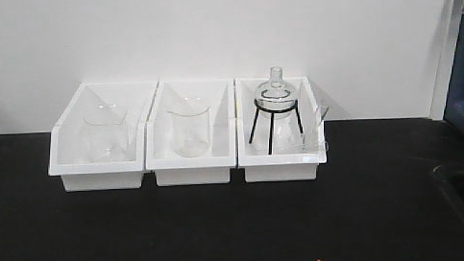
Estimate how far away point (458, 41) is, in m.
0.99
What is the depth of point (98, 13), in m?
0.93
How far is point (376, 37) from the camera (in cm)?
98.6
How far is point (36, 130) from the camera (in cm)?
102.0
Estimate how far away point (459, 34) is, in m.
0.98
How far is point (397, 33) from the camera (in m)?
0.99
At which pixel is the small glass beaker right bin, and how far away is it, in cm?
(313, 128), 83.9 cm
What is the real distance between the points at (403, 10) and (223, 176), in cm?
49.7
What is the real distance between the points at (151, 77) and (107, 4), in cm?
17.0
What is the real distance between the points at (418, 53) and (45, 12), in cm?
76.6
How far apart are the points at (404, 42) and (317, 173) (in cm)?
35.3
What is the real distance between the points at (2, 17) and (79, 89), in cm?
19.7
